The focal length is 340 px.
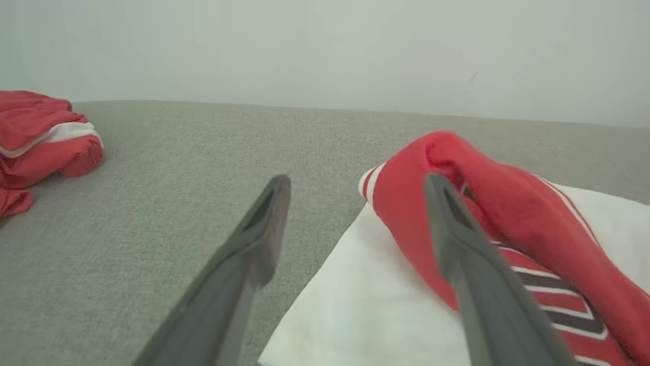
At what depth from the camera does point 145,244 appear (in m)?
0.22

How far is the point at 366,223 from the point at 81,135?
9.27 inches

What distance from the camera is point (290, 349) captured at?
0.553 ft

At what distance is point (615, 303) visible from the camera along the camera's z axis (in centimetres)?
13.5

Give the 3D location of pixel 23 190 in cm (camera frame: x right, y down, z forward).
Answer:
(-21.6, 0.6, 25.0)

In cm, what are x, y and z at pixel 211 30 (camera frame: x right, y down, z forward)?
(-16.8, -22.8, 50.6)

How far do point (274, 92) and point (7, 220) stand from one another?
0.39 meters

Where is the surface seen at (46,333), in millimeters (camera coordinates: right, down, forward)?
(-142, 77, 177)

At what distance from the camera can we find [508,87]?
530mm

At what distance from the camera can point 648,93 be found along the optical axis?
0.52 m

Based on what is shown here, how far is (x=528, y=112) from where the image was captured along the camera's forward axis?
55.3cm

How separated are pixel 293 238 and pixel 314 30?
38.2cm

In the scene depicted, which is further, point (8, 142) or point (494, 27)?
point (494, 27)

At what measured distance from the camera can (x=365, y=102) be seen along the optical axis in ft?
1.84

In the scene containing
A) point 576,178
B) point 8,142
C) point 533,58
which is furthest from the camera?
point 533,58

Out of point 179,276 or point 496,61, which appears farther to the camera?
point 496,61

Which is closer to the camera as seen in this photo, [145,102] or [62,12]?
[145,102]

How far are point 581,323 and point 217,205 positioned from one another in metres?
0.23

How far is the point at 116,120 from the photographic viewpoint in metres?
0.37

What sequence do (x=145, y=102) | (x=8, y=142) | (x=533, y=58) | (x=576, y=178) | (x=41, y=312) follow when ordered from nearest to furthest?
(x=41, y=312) < (x=8, y=142) < (x=576, y=178) < (x=145, y=102) < (x=533, y=58)

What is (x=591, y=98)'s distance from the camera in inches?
20.92

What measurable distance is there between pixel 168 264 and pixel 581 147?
15.99 inches

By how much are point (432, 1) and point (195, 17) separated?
1.139 feet
